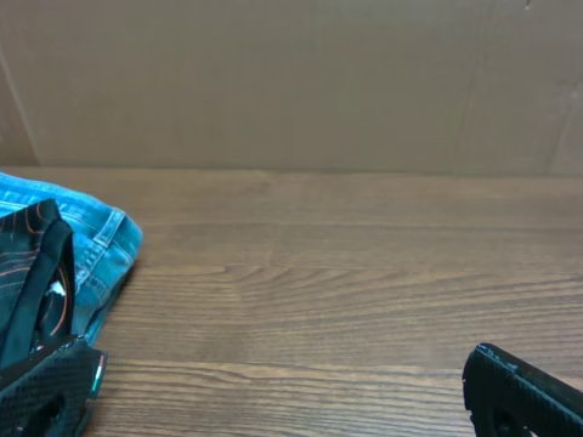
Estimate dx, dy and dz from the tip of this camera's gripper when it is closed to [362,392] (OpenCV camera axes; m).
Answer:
(0.053, 0.089, 0.183)

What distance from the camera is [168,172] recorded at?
23.91 inches

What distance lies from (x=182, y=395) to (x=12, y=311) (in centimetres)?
12.1

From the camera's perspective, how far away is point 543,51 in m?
0.526

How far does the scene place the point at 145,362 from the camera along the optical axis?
0.296m

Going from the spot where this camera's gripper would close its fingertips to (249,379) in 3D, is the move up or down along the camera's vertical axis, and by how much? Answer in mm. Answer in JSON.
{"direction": "down", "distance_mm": 84}

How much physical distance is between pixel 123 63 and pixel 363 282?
0.447m

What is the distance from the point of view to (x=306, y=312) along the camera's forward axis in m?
0.347

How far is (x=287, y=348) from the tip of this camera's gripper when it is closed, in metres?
0.226

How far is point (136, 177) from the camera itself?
0.588m

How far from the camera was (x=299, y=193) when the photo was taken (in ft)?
1.809

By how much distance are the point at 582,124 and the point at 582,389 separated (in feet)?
1.448

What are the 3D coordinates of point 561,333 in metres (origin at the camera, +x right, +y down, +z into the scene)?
(0.225, 0.096, 0.331)

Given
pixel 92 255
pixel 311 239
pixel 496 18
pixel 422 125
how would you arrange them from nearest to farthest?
pixel 92 255, pixel 311 239, pixel 496 18, pixel 422 125

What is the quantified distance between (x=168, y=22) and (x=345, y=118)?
276 mm

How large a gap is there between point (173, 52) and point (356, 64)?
0.831ft

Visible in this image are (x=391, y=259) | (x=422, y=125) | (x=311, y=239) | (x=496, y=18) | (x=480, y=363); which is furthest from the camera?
(x=422, y=125)

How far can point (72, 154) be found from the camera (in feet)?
2.047

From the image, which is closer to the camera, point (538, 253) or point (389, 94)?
point (538, 253)

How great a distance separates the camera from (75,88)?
22.37 inches

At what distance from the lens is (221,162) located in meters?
0.621

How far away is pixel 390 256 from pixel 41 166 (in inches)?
21.79

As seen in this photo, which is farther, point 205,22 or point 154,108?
point 154,108

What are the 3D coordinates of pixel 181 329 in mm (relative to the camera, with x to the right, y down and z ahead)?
(-92, 93, 326)

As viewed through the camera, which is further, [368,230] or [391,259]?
[368,230]

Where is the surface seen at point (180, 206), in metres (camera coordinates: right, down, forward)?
(-0.145, -0.015, 0.511)

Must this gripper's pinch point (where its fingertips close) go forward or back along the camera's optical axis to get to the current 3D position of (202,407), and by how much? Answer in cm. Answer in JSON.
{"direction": "forward", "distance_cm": 17.0}
